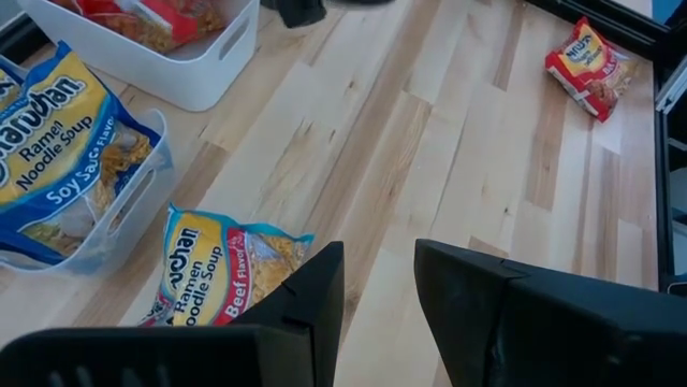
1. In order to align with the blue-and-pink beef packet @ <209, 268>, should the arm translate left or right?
left
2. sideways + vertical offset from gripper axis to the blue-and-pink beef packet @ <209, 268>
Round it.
11cm left, 8cm down
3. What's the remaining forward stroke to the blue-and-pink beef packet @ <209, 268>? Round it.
13cm
